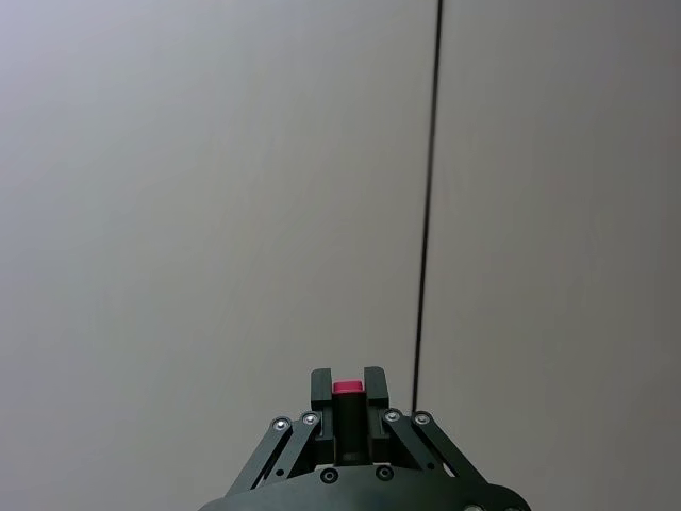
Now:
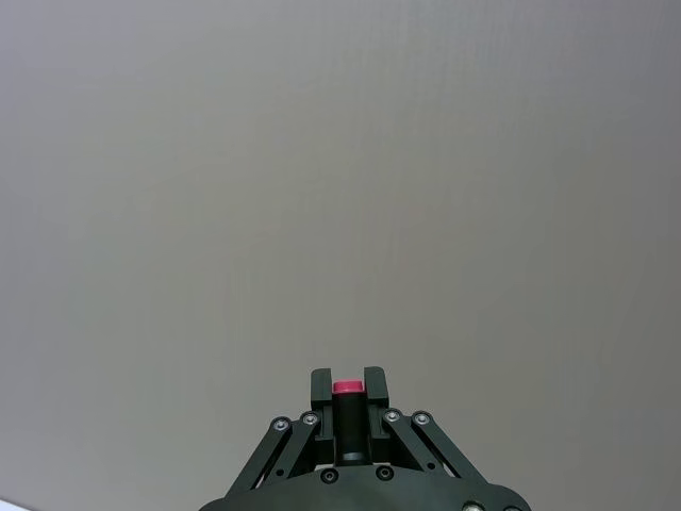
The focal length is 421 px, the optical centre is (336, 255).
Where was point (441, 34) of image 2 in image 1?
[143, 242]
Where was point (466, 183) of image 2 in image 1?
[176, 340]
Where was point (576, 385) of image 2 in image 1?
hidden
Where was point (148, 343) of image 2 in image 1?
out of view
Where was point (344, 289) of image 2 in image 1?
[99, 420]
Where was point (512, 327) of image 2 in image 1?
[224, 437]
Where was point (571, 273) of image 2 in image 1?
[254, 397]
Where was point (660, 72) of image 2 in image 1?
[277, 272]
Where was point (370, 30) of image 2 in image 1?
[94, 236]
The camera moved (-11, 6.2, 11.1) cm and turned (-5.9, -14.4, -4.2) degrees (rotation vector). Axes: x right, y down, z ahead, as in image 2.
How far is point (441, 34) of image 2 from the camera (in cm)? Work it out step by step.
In image 1: (143, 242)
Lens distortion: small
Corrected for the turn = (143, 242) rotated by (5.9, 14.4, 4.2) degrees = (262, 191)
Shift in x = 262 - 441 = -179 px
Pixels from centre = 262 - 336 = -74 px
Depth = (focal length * move right - pixels from centre * move ahead) / shift = (421 * (-11) - (-74) * 11.1) / (-179) = (-4631 - (-821.4)) / (-179) = -3809.6 / (-179) = 21.3 cm
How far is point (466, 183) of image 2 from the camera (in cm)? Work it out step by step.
In image 1: (176, 340)
Lens distortion: small
Corrected for the turn = (176, 340) rotated by (5.9, 14.4, 4.2) degrees = (286, 284)
Shift in x = 286 - 466 = -180 px
Pixels from centre = 286 - 336 = -50 px
Depth = (focal length * move right - pixels from centre * move ahead) / shift = (421 * (-11) - (-50) * 11.1) / (-180) = (-4631 - (-555)) / (-180) = -4076 / (-180) = 22.6 cm
